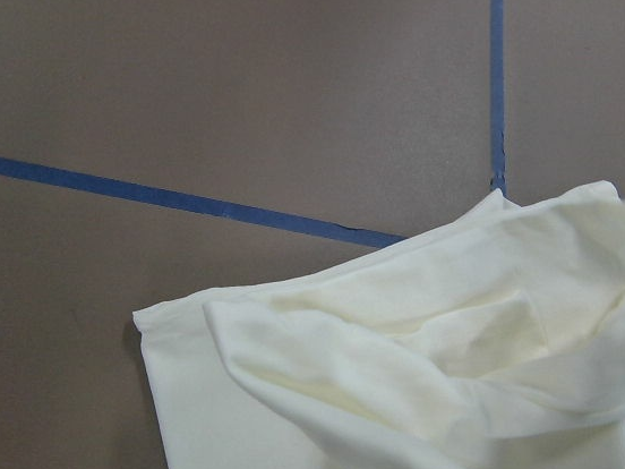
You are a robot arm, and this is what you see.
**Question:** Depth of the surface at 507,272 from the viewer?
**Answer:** about 31.0 centimeters

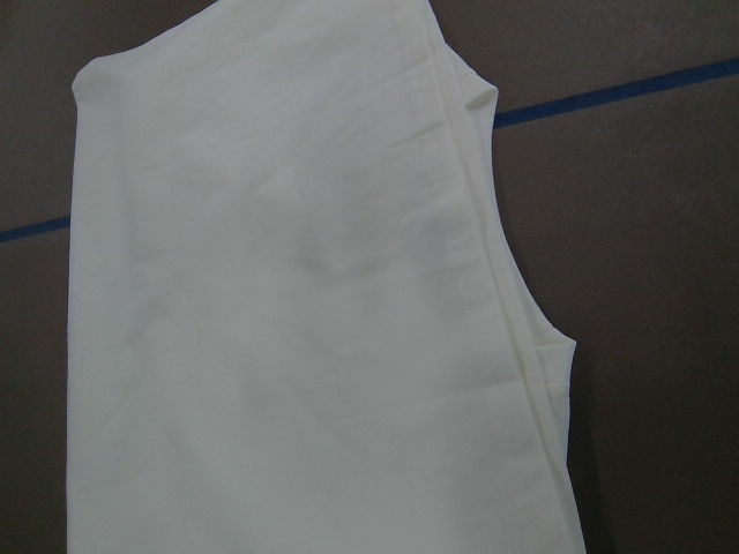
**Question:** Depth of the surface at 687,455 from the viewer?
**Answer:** about 25.4 centimeters

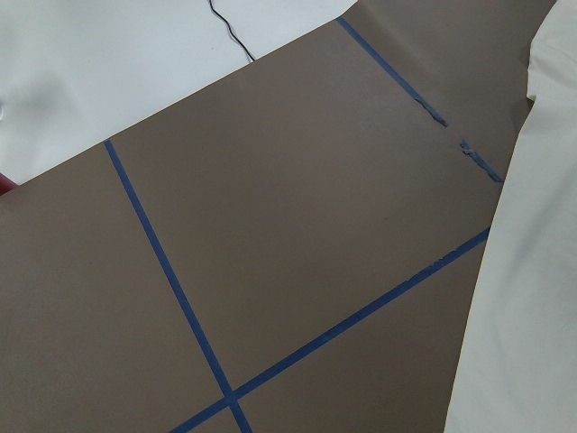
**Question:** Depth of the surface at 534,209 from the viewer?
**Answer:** about 49.5 centimeters

